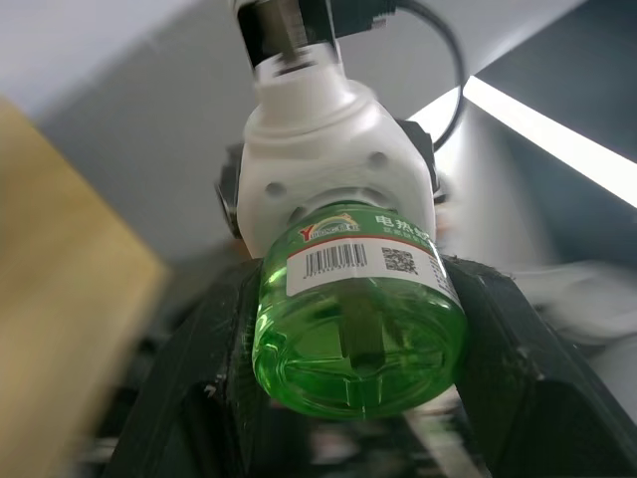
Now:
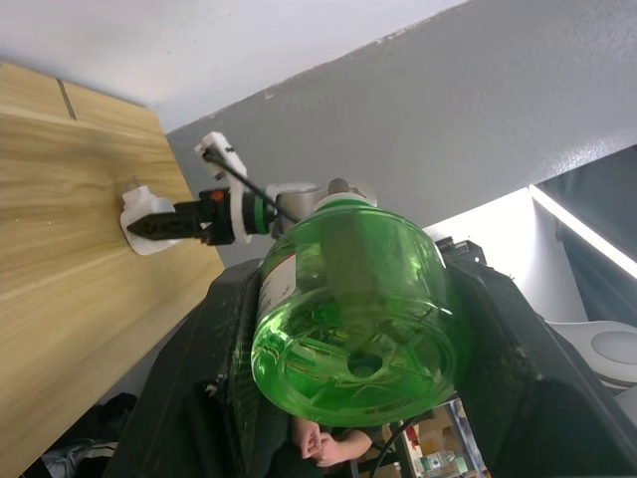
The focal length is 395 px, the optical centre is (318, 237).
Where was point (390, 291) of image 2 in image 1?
moved
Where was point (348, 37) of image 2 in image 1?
out of view
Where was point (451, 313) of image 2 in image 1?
on the gripper
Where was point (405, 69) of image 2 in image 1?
out of view
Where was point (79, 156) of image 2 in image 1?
out of view
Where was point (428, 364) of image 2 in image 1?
on the gripper
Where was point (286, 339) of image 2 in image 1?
moved
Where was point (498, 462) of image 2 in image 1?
on the gripper
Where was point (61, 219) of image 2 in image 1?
out of view
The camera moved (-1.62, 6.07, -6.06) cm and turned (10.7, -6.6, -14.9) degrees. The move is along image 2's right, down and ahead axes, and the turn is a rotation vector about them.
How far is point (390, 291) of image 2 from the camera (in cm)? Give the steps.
Match in image 1: it moved, so can't triangulate
Depth by eye ≈ 6.7 cm
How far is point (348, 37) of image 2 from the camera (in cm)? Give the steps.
Match in image 1: out of view, so can't triangulate
Depth by eye ≈ 71.4 cm
